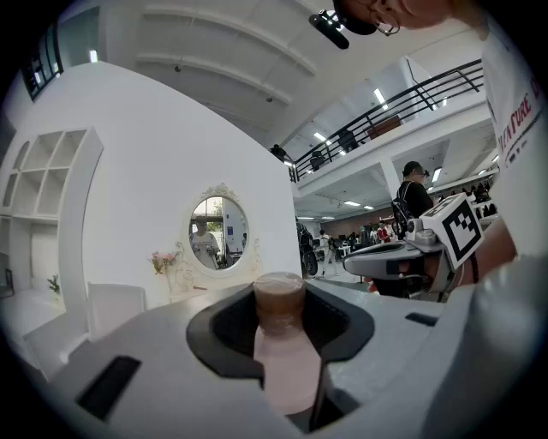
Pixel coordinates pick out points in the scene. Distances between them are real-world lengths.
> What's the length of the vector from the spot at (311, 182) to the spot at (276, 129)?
About 2.84 m.
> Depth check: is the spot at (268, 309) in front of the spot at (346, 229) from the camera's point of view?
Yes.
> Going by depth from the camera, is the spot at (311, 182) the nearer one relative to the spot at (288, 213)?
No.
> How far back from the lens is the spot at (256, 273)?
Its depth is about 1.03 m.
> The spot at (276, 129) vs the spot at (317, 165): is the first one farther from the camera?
Yes.
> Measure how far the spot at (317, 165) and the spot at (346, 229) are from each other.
approx 4.20 m
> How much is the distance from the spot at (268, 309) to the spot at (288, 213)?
1.35 m
